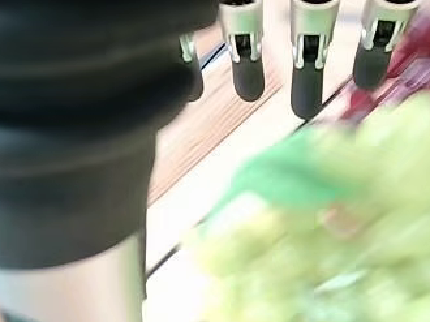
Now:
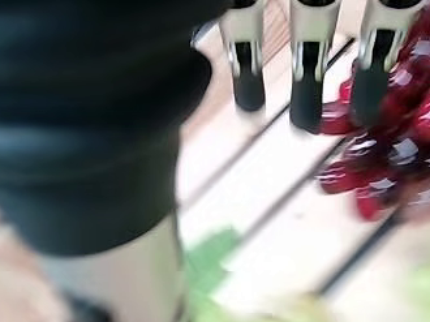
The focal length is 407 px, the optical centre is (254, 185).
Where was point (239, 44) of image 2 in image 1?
[238, 36]
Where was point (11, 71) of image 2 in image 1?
on the gripper
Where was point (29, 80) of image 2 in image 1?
on the gripper
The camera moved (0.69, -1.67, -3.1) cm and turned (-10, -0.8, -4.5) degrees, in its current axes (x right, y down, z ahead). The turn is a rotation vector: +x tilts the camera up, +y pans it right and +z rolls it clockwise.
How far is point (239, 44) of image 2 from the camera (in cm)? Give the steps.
In image 1: (238, 36)
Lens distortion: small
Without the rotation = (238, 36) rotated by (10, 0.8, 4.5) degrees = (258, -52)
Shift in y = -52 - 44 = -96 px
Pixels from centre = -52 - 185 = -237 px
Depth = (focal length · move down - pixels from centre · move ahead) / shift = (407 · (-1.67) - (-237) · (-3.1)) / (-96) = (-679.69 - 734.7) / (-96) = -1414.39 / (-96) = 14.7 cm
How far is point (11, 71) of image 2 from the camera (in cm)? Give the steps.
In image 1: it moves with the camera, so can't triangulate
Estimated depth ≈ 4.7 cm
